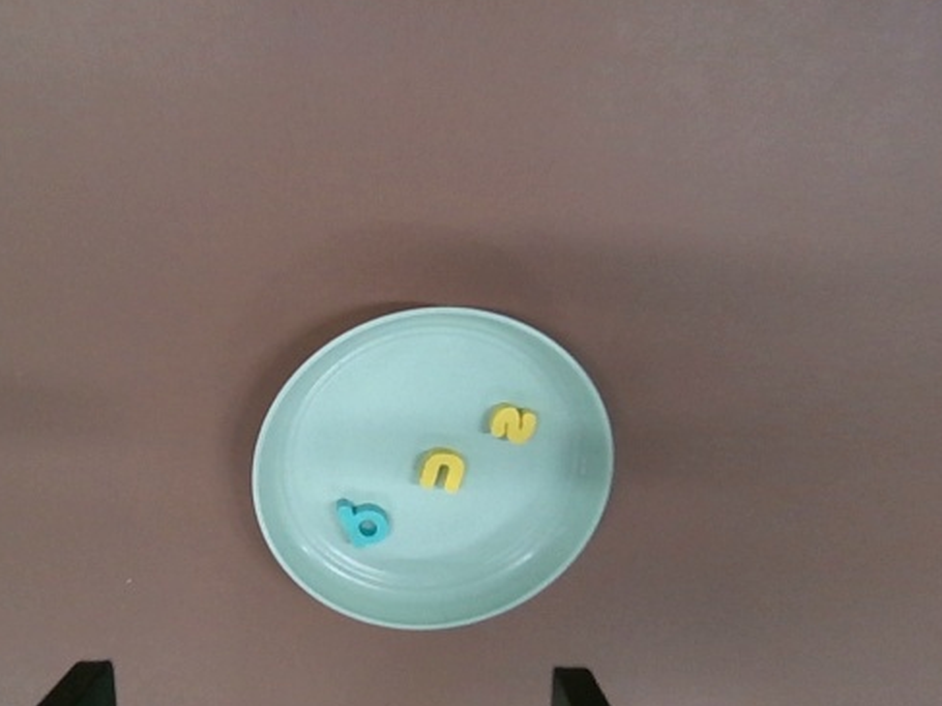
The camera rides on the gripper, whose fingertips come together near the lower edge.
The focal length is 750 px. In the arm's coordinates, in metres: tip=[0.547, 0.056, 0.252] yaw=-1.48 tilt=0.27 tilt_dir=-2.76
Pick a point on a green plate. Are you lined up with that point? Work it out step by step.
Green plate: pixel (395, 552)
Spot straight below the gripper: (325, 358)
Gap right in the image ≈ 0.037 m
Gap up in the image ≈ -0.127 m
Image right, in the arm's axes = (cos(yaw), sin(yaw)) = (cos(-1.48), sin(-1.48)) = (0.091, -0.996)
Image up, in the arm's axes = (-sin(yaw), cos(yaw)) = (0.996, 0.091)
Move = gap right · image right + gap up · image up = 0.037 · (0.091, -0.996) + (-0.127) · (0.996, 0.091) = (-0.123, -0.048) m
Target = tip + move = (0.547, 0.056) + (-0.123, -0.048) = (0.424, 0.008) m
Length of the move = √((-0.123)² + (-0.048)²) = 0.132 m
Lined up (within 0.02 m)? 0.132 ≥ 0.02, so no
